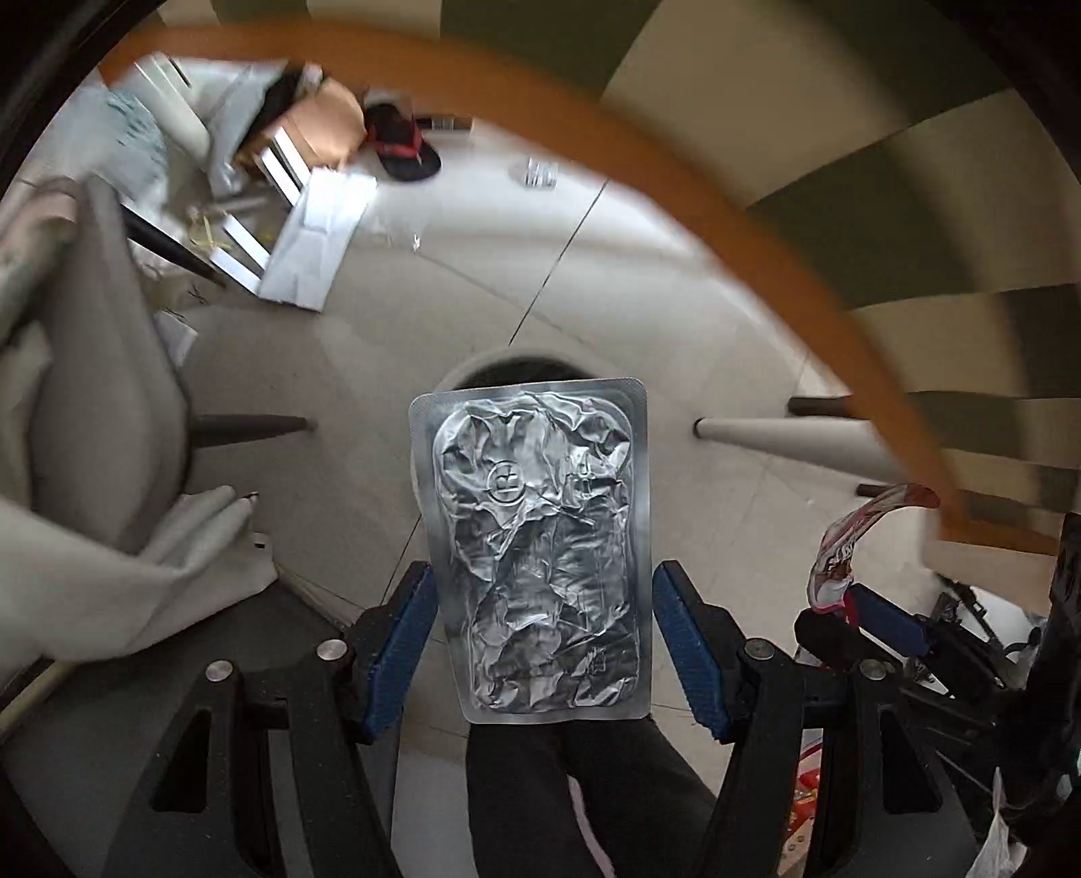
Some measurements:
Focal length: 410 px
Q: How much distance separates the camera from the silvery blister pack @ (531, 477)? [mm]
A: About 105 millimetres.
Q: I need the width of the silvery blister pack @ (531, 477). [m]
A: I'd say 0.059 metres.
